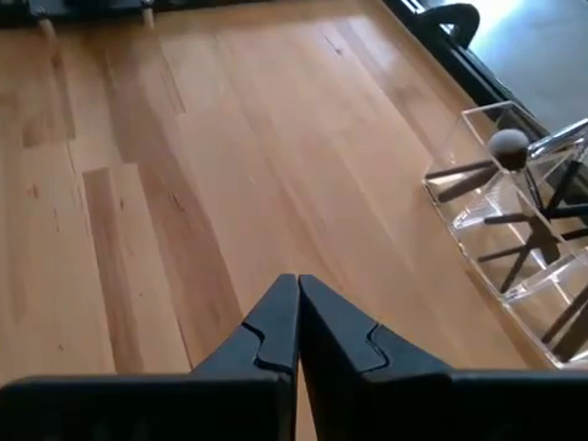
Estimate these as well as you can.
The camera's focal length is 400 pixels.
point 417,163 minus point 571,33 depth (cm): -202.4
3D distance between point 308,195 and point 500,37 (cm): 244.8
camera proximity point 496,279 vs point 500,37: point 496,279
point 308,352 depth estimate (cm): 8.9
